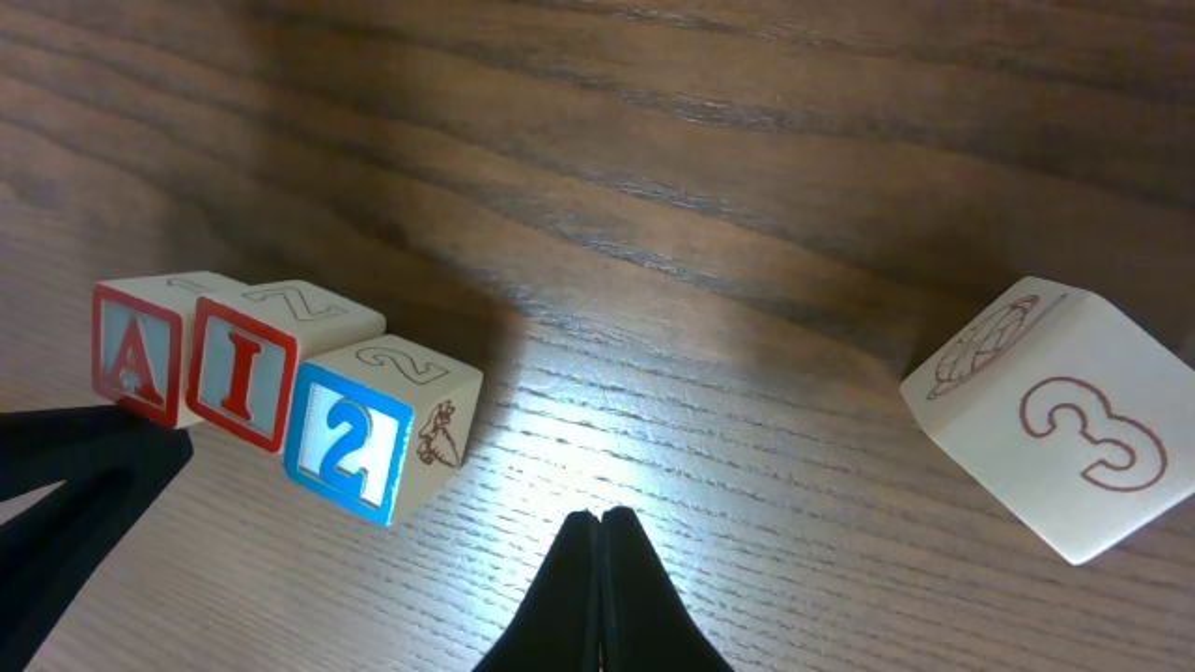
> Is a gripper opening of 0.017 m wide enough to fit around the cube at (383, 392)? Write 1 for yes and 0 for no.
0
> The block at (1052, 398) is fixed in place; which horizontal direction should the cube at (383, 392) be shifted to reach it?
right
